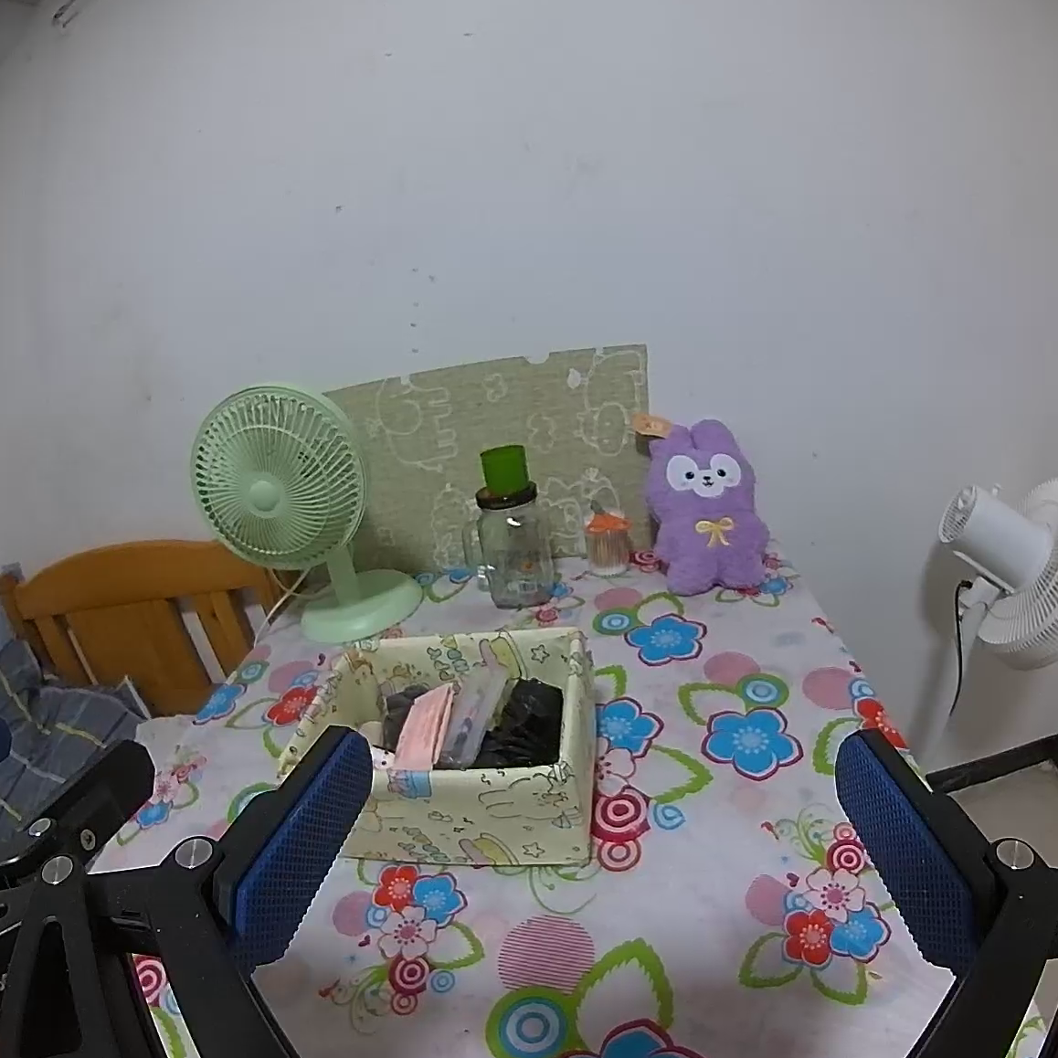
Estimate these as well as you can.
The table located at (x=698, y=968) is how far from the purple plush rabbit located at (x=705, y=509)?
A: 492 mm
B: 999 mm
A
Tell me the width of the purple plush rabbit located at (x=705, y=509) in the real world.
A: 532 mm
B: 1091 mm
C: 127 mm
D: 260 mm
C
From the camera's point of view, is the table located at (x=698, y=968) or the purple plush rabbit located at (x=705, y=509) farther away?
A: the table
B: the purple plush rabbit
B
